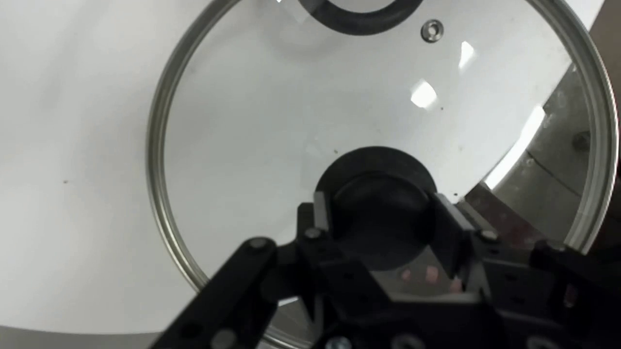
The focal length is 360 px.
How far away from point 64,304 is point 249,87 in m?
0.274

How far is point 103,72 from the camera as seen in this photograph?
297 mm

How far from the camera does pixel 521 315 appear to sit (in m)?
0.083

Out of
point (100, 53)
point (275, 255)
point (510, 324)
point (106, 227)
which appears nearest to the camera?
point (510, 324)

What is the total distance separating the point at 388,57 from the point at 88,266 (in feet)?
1.079

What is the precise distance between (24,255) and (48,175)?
8.1 centimetres

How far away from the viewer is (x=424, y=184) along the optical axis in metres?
0.156

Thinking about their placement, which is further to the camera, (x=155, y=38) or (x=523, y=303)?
(x=155, y=38)

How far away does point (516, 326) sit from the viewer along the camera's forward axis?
0.078 metres

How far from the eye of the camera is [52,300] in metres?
0.337

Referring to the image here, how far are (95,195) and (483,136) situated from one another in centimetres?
36.1

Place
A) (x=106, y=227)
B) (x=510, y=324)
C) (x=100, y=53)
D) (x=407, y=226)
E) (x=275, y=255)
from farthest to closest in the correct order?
1. (x=106, y=227)
2. (x=100, y=53)
3. (x=407, y=226)
4. (x=275, y=255)
5. (x=510, y=324)

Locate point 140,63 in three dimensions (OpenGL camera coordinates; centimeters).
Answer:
(-14.3, 9.4, -29.8)

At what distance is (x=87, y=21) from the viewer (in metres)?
0.286

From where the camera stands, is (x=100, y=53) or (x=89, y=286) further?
(x=89, y=286)

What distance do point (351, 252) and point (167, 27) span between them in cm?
24.9

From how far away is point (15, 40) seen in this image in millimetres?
285

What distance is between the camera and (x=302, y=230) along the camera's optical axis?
0.135 m

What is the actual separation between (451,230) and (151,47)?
27.5 centimetres

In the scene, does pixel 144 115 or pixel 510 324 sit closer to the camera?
pixel 510 324

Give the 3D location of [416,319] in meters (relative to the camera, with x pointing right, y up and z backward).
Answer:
(0.026, -0.035, -0.087)

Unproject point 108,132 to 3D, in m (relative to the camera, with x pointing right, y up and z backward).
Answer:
(-0.176, 0.037, -0.308)

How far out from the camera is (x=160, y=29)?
0.960 feet
